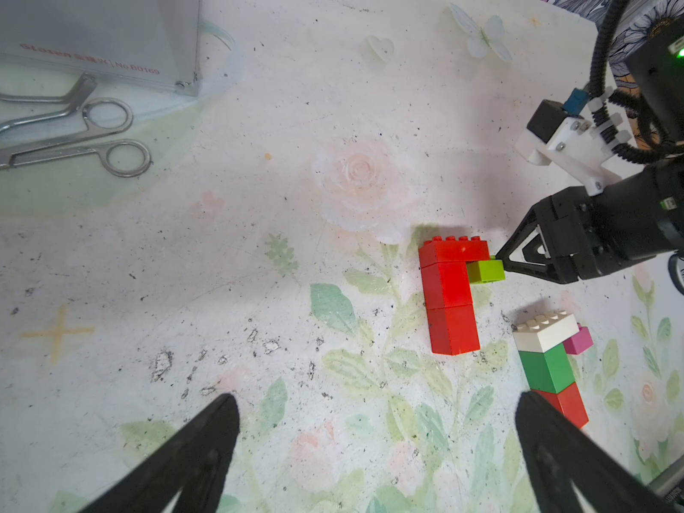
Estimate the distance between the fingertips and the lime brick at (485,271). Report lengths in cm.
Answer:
I'd put it at 21.1 centimeters.
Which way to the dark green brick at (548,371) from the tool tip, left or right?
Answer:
Right, no doubt.
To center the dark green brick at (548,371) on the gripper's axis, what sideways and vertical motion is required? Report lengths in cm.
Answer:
Move 16.8 centimeters to the right and 14.6 centimeters down.
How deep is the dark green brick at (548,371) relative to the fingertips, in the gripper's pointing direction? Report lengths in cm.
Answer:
About 14.3 centimeters.
